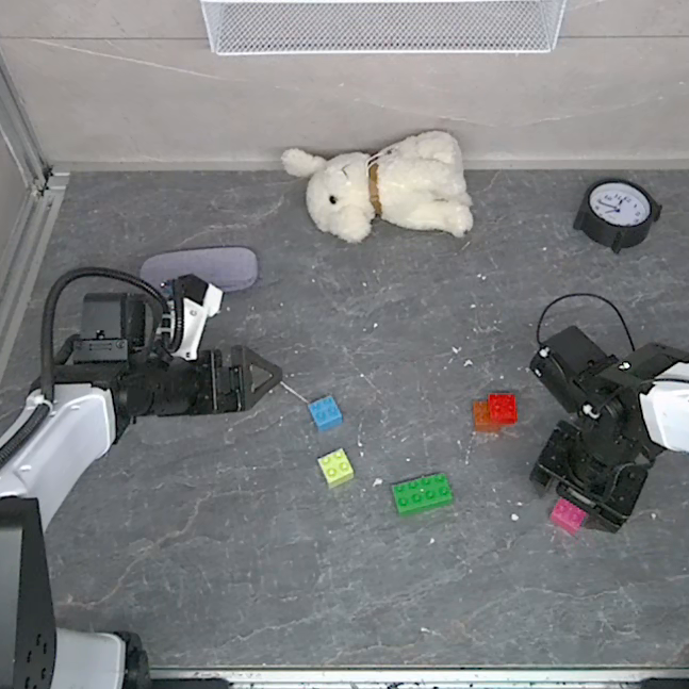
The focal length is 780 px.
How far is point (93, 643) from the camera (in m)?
0.618
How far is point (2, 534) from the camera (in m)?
0.444
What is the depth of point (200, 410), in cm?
79.3
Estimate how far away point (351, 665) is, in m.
0.789
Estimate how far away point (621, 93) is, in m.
1.163
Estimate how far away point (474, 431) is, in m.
0.948
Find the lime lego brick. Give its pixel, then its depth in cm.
(337, 466), 90.1 cm
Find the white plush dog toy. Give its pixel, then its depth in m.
(416, 177), 1.077 m
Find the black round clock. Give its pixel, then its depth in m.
(616, 214), 1.132 m
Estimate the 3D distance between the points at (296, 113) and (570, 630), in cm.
77.5
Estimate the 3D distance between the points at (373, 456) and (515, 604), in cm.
22.3
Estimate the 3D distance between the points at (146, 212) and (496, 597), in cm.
72.2
